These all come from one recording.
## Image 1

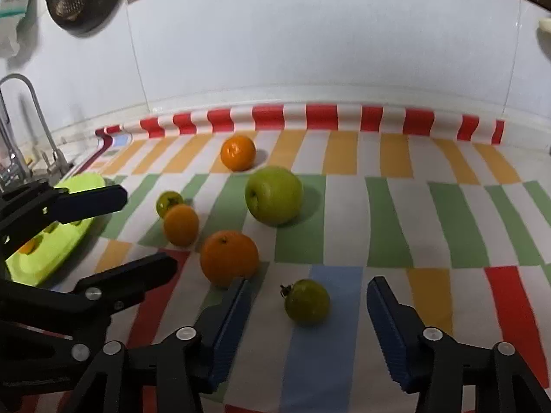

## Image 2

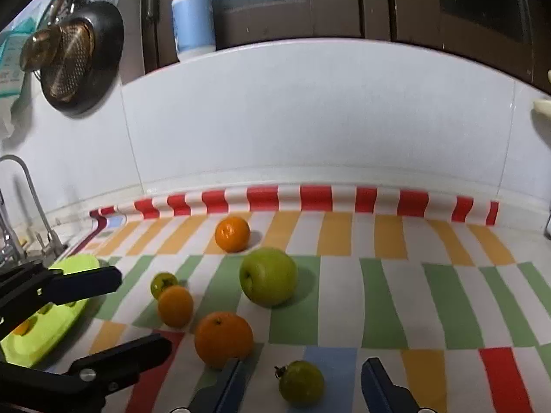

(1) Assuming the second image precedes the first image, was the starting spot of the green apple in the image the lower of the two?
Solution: yes
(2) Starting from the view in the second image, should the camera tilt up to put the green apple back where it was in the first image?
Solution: no
